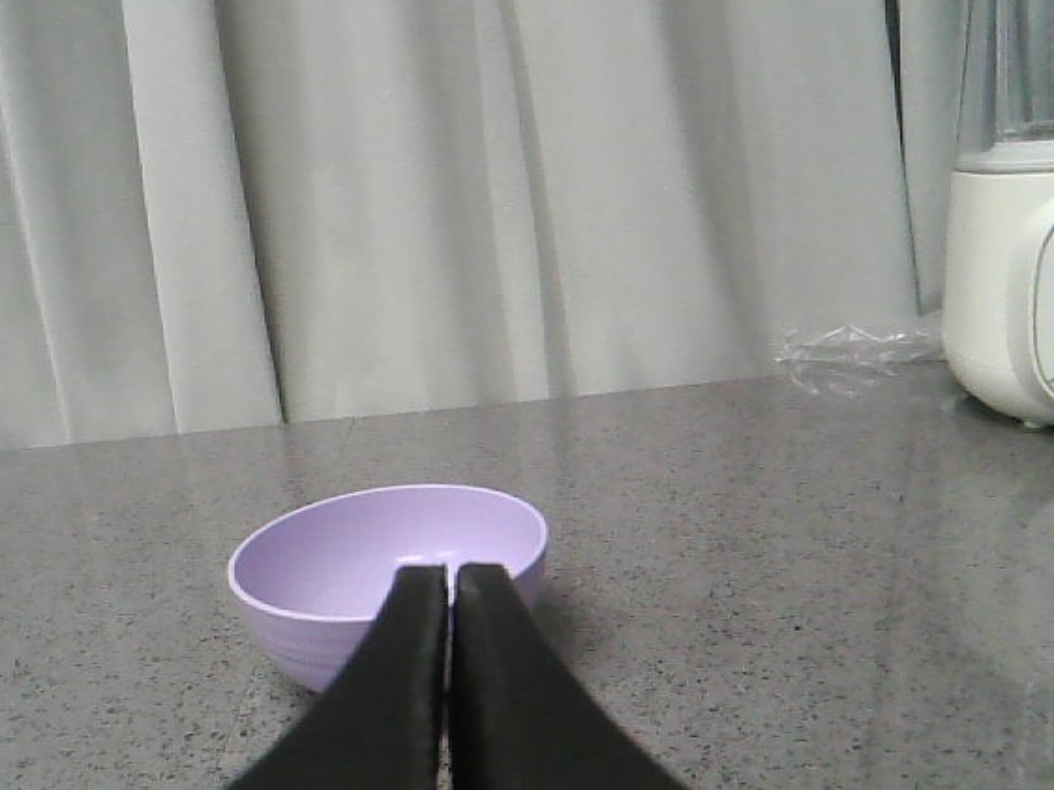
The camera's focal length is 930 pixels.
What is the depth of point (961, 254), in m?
0.636
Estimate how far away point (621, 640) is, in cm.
41.0
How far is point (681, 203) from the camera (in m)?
0.778
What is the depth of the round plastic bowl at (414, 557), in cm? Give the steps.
True size: about 13.2 cm
Edge pixels: (251, 622), (535, 509)
Apparent size = sqrt((535 - 251)^2 + (622 - 509)^2) = 306 px
Distance from the camera = focal length * true size / apparent size = 930 * 13.2 / 306 = 40.1 cm
